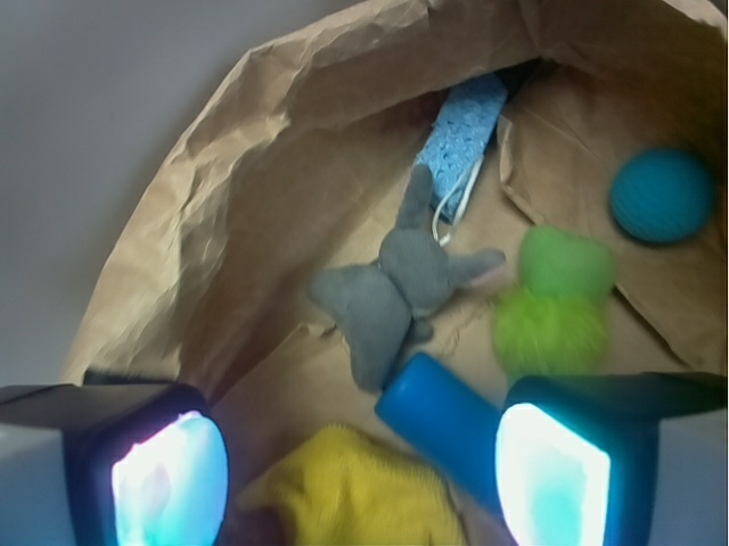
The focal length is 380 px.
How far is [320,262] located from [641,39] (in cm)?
15.7

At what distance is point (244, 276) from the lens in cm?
18.0

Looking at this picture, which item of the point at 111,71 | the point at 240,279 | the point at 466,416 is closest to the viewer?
the point at 111,71

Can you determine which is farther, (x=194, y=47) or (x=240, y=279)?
(x=240, y=279)

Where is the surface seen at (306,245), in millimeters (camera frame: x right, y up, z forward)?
(-20, 17, 191)

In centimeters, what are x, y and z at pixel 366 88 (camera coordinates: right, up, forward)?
(0.8, 7.5, 14.5)

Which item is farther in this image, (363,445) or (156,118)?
(363,445)

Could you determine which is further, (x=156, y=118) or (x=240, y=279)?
(x=240, y=279)

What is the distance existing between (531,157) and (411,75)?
3.08 inches

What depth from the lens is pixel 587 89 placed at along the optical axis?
6.73 inches

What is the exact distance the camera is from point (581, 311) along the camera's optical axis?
13.8 cm

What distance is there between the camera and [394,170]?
195 mm

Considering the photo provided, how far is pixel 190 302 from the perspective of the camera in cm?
11.1

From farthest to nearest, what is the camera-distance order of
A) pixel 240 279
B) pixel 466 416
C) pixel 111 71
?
pixel 240 279 → pixel 466 416 → pixel 111 71

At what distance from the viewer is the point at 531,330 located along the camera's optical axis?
0.141 meters

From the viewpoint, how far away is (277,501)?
0.500ft

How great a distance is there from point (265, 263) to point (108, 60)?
10.2cm

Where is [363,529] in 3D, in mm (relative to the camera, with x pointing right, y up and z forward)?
(7, -100, 146)

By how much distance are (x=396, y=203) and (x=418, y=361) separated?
0.277 ft

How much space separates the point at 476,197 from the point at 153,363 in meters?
0.158

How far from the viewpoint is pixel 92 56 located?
10.7 cm

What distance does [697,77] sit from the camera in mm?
115

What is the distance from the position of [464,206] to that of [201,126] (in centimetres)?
12.0
